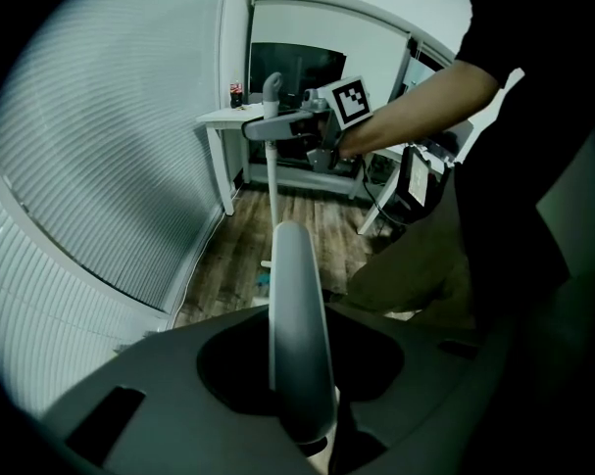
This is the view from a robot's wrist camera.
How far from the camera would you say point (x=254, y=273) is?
870 mm

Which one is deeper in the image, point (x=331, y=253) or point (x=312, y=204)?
Point (x=312, y=204)

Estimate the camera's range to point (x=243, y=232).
1038 mm

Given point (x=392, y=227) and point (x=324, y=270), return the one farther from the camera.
Point (x=392, y=227)

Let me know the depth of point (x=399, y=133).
175 mm

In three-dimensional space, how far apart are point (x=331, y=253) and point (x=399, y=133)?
926 mm

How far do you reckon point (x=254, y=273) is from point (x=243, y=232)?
334 mm

